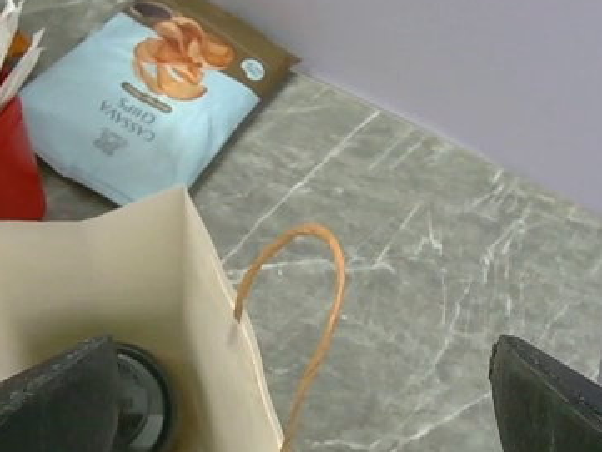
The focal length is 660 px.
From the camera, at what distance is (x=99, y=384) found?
0.134 m

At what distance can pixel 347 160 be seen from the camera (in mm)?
743

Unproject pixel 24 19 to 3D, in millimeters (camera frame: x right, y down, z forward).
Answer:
(-313, -233, 768)

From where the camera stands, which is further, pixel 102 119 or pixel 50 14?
pixel 50 14

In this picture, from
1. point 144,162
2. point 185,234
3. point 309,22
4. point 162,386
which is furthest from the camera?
point 309,22

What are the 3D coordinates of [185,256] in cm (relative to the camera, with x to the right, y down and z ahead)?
(-6.6, 1.8, 38.1)

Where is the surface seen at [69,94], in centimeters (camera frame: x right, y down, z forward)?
(-23.5, -13.3, 68.5)

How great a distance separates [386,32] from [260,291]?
12.36 inches

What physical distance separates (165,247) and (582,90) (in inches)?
19.12

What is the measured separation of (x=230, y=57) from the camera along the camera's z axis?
0.738 meters

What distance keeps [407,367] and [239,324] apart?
1.064 feet

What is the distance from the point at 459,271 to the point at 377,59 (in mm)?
257

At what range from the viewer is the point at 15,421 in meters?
0.099

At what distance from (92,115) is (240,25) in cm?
20.8

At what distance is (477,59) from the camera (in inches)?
27.26

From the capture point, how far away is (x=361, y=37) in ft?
2.431

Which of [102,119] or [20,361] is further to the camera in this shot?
[102,119]

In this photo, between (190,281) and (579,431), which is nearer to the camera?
(579,431)

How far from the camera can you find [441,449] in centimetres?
58.4

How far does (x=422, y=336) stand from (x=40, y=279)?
39.0cm

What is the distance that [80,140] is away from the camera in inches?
26.35

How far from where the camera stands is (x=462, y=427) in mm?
599

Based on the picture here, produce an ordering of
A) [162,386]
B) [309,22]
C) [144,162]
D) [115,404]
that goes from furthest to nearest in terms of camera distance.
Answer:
[309,22] → [144,162] → [162,386] → [115,404]
